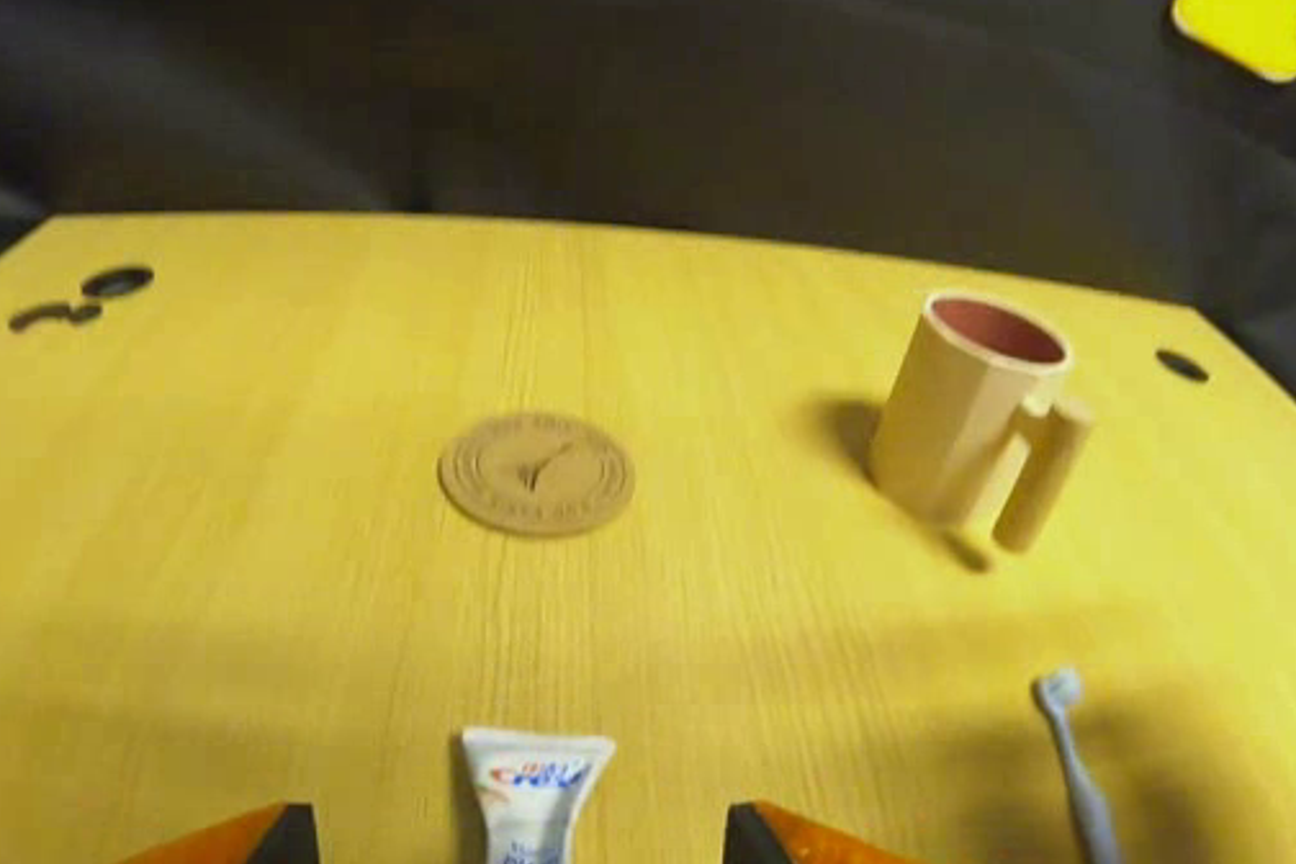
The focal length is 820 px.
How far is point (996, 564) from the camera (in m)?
0.350
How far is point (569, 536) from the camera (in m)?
0.350
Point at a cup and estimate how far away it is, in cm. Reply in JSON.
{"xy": [968, 412], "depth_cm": 33.3}
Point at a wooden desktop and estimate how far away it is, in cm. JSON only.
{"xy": [124, 595], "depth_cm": 30.0}
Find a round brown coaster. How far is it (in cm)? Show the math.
Pixel: (536, 477)
Edge pixels: (441, 475), (631, 475)
Span in the image = 631 - 441 = 190 px
Actual span ≈ 8.8 cm
Distance = focal length · actual span / span in the image = 820 · 8.8 / 190 = 38.0 cm
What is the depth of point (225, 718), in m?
0.261
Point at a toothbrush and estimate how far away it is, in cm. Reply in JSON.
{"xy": [1083, 798], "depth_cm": 24.2}
